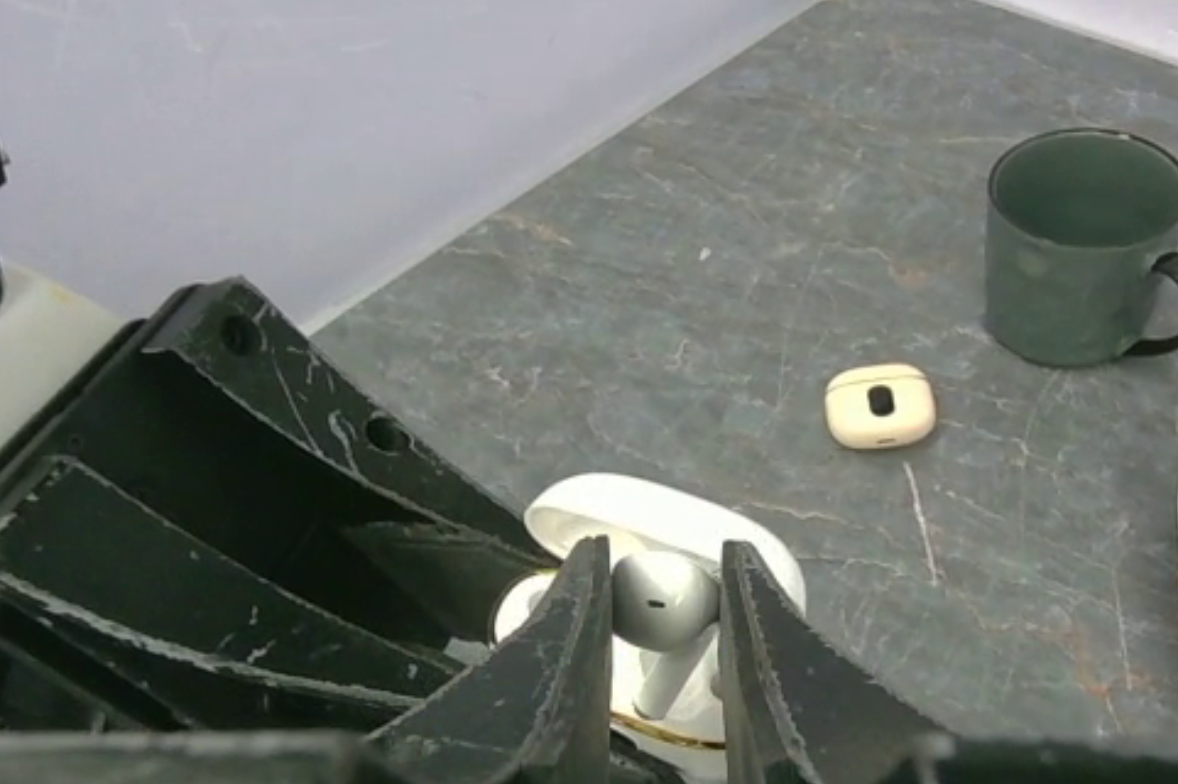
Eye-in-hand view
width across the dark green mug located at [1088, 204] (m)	0.083
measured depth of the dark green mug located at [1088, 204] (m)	0.485
